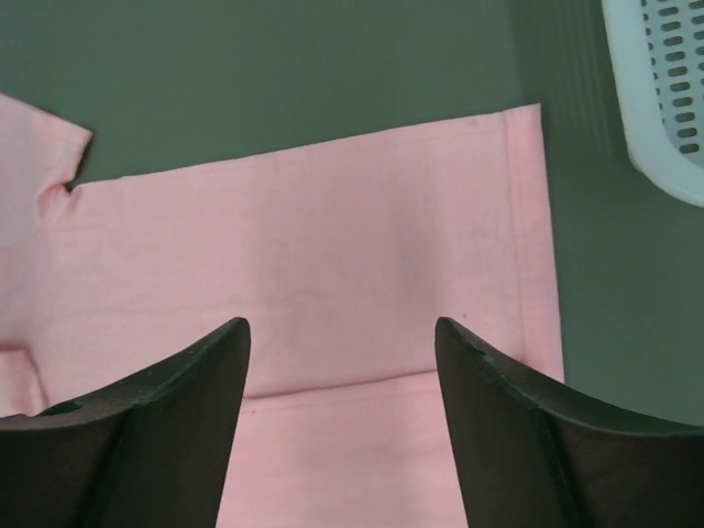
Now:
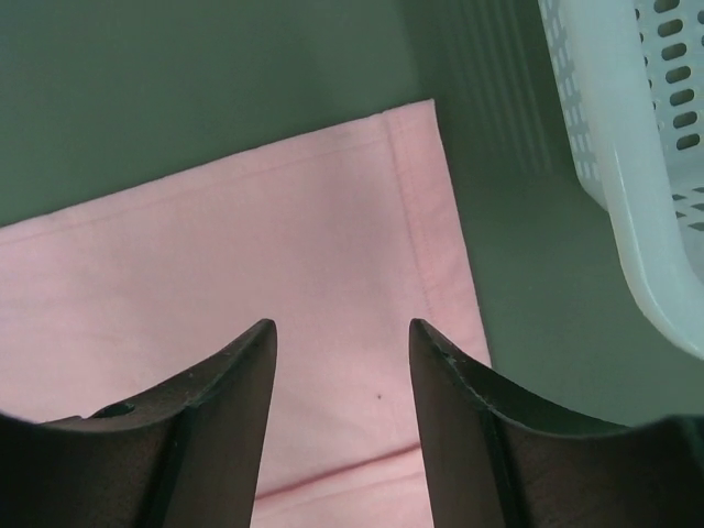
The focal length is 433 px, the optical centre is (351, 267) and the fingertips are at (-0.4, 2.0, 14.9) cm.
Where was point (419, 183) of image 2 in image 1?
[521, 159]
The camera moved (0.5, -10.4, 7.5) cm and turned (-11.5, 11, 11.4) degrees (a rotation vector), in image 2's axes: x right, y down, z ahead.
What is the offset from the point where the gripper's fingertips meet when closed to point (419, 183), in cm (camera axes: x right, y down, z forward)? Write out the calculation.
Match in image 1: (521, 159)
Lens distortion: small
With the camera's turn undone = (521, 159) rotated by (11.5, -11, -11.4) degrees = (407, 44)
Parallax in y = 44 − 183 = -139 px
Pixels from centre = 44 − 267 = -223 px
Depth = (focal length × move down − pixels from centre × move ahead) / parallax = (433 × (-10.4) − (-223) × 7.5) / (-139) = (-4503.2 − (-1672.5)) / (-139) = -2830.7 / (-139) = 20.4 cm
Right of the camera = (x − centre x) × depth / focal length = (419 − 351) × 20.4 / 433 = 3.2 cm
Down from the camera = (y − centre y) × depth / focal length = (183 − 267) × 20.4 / 433 = -4.0 cm
From the fingertips = (right, down, depth) − fingertips = (3.2, -4.0, 20.4) − (-0.4, 2.0, 14.9) = (3.6, -6.0, 5.5) cm
Between the fingers? no
